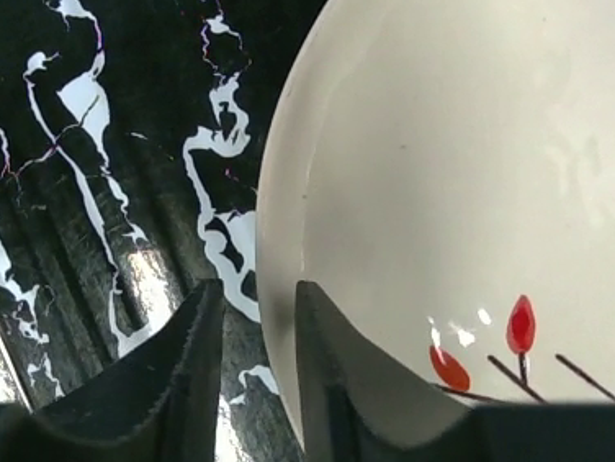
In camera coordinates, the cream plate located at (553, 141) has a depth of 163 mm.
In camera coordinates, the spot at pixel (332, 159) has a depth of 156 mm.
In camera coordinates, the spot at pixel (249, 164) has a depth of 185 mm.
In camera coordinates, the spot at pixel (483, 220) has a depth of 164 mm.
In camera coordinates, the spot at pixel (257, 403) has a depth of 195 mm.
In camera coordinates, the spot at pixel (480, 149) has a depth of 162 mm.
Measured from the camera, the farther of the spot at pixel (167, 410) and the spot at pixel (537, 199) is the spot at pixel (537, 199).
